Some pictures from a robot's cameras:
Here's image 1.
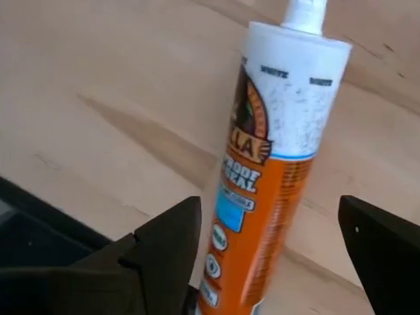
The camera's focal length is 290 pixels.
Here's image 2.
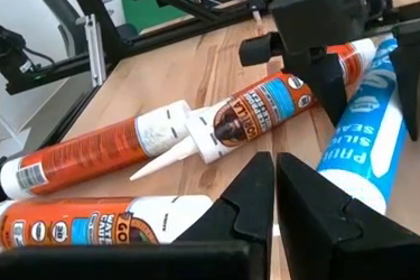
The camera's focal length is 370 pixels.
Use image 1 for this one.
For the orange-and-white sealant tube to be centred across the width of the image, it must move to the left.
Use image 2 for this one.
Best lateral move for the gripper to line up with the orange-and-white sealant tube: left.
